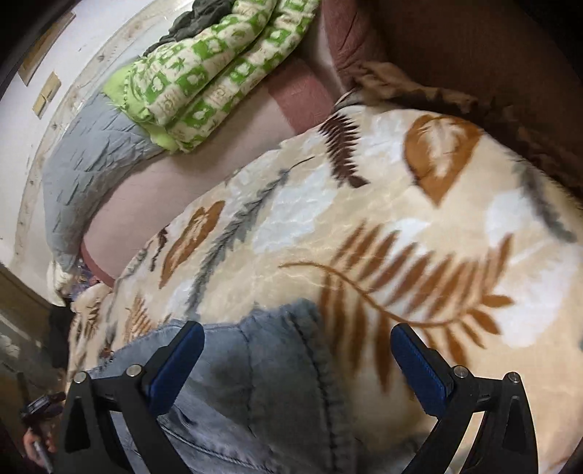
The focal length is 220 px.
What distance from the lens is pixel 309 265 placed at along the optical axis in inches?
7.70

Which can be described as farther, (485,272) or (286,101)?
(286,101)

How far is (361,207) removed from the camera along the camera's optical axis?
205 millimetres

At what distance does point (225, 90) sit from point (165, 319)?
35.1cm

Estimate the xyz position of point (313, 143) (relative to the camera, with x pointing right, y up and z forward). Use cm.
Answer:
(2.9, 17.8, 32.2)

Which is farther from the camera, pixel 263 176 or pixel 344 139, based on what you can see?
pixel 263 176

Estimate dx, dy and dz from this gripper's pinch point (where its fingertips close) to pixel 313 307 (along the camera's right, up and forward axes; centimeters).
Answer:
(1.2, -0.1, 3.6)

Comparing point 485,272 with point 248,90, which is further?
point 248,90

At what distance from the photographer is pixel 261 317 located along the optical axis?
7.00 inches

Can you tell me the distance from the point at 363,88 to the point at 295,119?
14.3 cm

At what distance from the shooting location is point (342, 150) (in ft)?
0.905

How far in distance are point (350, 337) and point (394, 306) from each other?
0.125ft

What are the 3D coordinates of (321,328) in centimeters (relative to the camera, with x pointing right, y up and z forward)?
(1.9, -5.2, 15.7)

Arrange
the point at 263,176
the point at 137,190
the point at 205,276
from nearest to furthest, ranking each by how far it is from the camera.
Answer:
1. the point at 205,276
2. the point at 263,176
3. the point at 137,190

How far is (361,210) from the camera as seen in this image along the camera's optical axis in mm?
203

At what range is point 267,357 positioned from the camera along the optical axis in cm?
15.8

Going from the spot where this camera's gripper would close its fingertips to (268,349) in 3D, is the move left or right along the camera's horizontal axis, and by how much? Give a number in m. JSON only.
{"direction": "left", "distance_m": 0.022}

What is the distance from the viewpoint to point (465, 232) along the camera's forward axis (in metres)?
0.141

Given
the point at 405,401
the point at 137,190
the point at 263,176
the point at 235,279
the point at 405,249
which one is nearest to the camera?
the point at 405,401

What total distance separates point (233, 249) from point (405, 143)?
24.8 centimetres

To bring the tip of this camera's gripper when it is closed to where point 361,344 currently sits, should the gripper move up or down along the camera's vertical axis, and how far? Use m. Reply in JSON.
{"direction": "down", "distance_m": 0.024}

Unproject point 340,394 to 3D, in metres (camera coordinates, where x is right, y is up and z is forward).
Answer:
(0.029, -0.088, 0.123)

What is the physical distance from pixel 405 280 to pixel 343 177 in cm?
14.4

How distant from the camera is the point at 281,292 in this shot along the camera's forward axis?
19.4cm

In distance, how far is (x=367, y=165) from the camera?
23.3 centimetres

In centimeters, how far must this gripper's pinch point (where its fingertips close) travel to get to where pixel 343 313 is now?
4.8

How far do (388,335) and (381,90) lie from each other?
1.063ft
